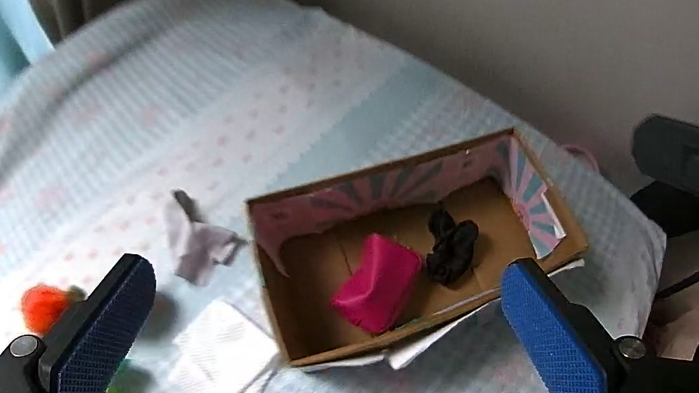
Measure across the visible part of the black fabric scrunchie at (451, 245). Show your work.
True size ≈ 7.4 cm
Edges: (440, 285), (455, 221)
Size in the image = sqrt((455 - 440)^2 + (285 - 221)^2) = 66 px
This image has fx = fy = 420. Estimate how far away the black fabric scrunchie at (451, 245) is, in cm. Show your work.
Depth = focal length * true size / size in the image = 420 * 7.4 / 66 = 47.1 cm
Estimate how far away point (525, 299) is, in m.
0.095
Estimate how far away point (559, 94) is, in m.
0.635
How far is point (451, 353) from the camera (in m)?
0.405
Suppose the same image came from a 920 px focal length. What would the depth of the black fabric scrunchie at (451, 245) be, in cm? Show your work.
Depth = focal length * true size / size in the image = 920 * 7.4 / 66 = 103.2 cm
